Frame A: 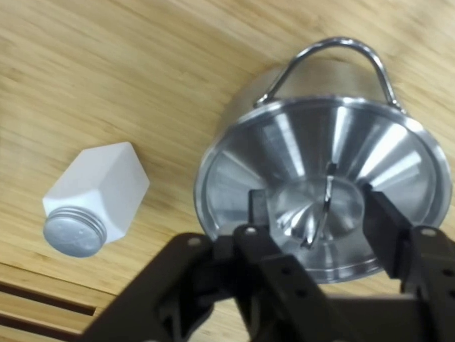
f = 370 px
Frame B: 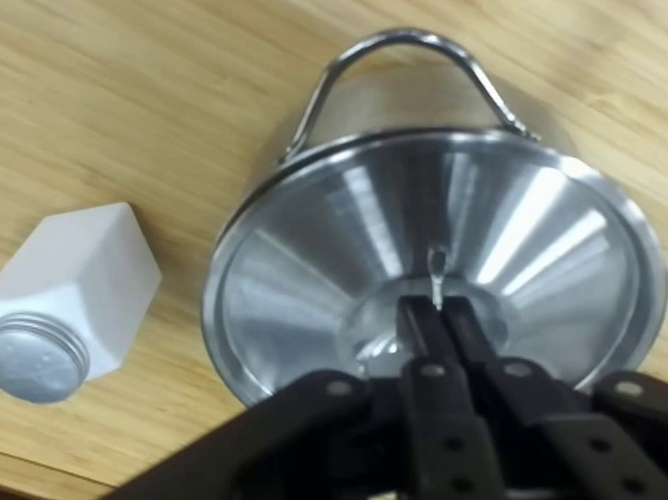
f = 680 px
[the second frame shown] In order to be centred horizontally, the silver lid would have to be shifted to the right.
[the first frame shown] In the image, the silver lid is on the left.
